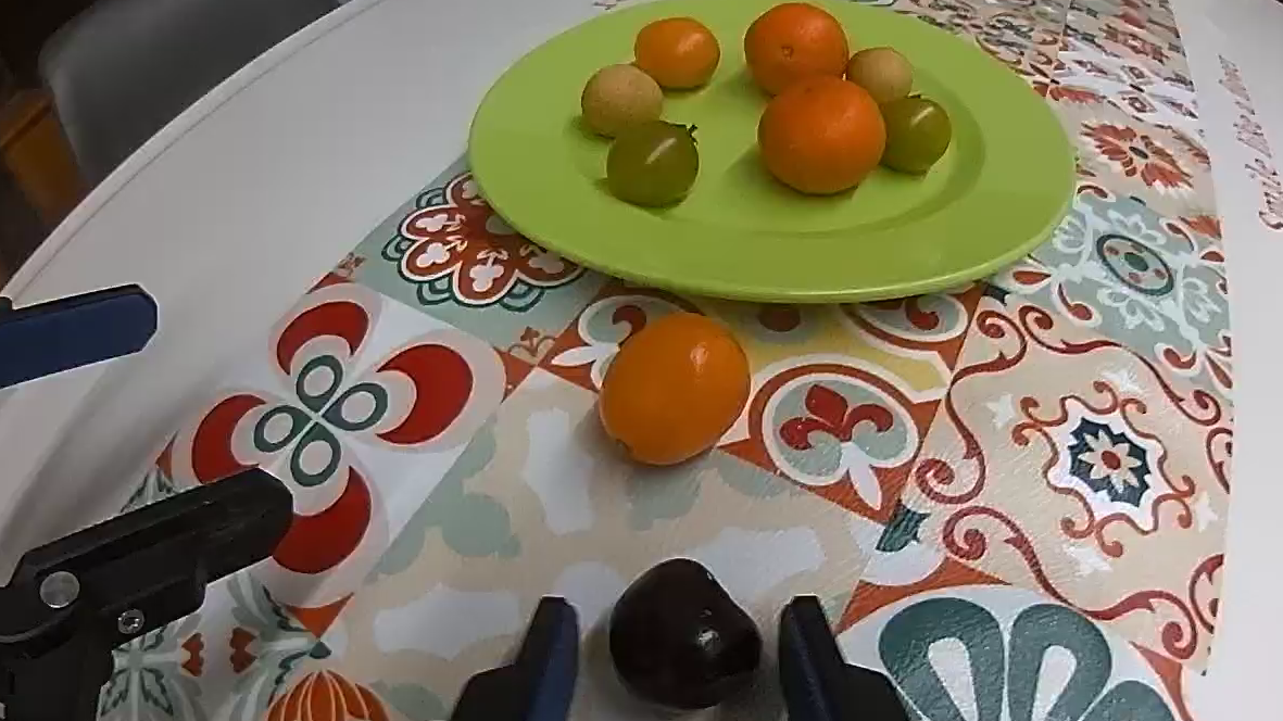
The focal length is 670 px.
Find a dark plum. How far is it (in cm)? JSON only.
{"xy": [686, 649], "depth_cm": 11.4}
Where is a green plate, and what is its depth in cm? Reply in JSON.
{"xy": [972, 207], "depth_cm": 18.5}
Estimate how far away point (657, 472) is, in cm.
15.8
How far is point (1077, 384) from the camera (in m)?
0.17
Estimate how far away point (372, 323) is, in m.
0.19
